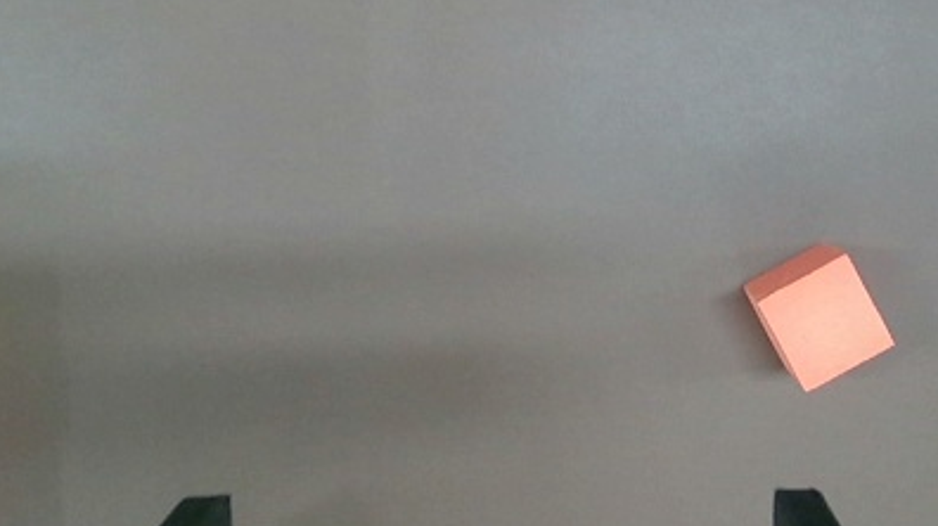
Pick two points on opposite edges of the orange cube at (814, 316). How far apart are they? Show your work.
Actual size ≈ 6.3 cm
Opposite edges: (771, 340), (865, 290)
Apparent size = sqrt((865 - 771)^2 + (340 - 290)^2) = 106 px
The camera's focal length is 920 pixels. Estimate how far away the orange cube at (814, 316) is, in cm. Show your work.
Distance from the camera = focal length * actual size / apparent size = 920 * 6.3 / 106 = 54.7 cm
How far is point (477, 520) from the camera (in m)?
0.61
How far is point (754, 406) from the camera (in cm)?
60.0
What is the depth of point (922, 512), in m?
0.60
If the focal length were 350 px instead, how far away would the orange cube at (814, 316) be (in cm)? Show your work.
Distance from the camera = focal length * actual size / apparent size = 350 * 6.3 / 106 = 20.8 cm
